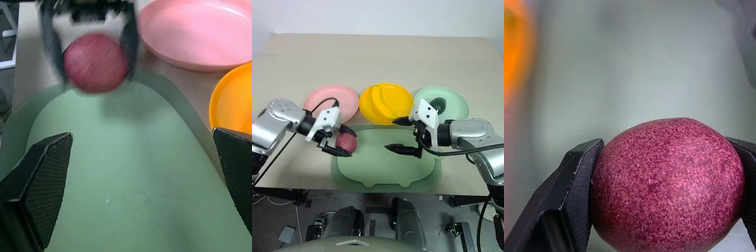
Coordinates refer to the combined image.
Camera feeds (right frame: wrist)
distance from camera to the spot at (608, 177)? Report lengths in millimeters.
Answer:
71 millimeters
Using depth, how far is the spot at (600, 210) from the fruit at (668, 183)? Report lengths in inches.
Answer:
1.0 inches
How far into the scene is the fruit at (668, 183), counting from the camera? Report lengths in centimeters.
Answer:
6.2 centimeters
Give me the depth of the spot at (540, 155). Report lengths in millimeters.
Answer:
121 millimeters
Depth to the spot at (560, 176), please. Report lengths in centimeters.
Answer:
6.9 centimeters
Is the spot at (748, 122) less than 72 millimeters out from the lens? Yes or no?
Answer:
no
